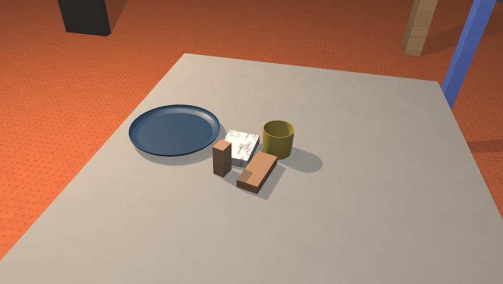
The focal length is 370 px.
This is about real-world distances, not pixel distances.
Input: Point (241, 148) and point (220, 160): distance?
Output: 0.088m
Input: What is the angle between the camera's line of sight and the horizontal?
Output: 36°
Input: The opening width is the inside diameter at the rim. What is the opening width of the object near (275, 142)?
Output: 0.070m
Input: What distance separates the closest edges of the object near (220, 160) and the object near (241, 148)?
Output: 0.008m
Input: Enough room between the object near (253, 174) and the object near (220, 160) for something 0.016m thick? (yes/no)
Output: yes
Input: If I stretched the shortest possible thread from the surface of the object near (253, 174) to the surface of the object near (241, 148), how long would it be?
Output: 0.006m
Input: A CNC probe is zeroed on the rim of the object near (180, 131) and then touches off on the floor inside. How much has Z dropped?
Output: 0.015m
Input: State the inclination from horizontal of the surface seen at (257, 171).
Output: 0°
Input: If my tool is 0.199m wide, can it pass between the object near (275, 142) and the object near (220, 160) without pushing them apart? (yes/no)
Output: no
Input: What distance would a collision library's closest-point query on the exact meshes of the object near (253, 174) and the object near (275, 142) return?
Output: 0.011m
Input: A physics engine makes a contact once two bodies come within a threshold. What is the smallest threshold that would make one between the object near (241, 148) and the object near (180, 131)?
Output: 0.022m
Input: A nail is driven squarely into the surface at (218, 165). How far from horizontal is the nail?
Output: 0°
